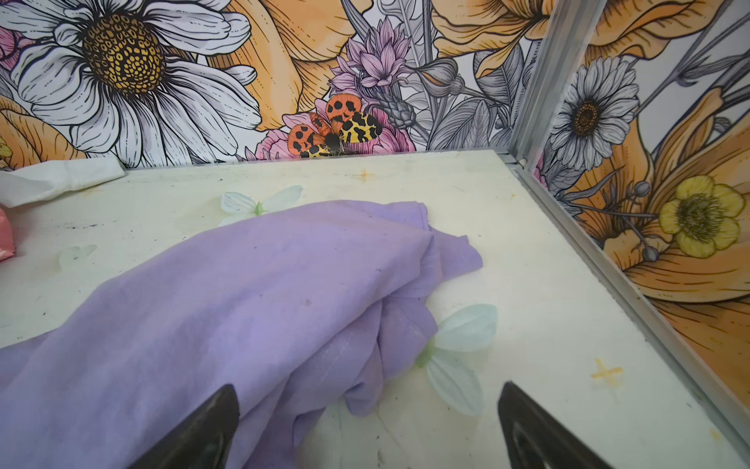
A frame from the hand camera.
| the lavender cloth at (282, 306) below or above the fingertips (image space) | above |
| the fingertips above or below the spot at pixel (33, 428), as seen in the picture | above |
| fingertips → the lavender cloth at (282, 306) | 6.5 cm |
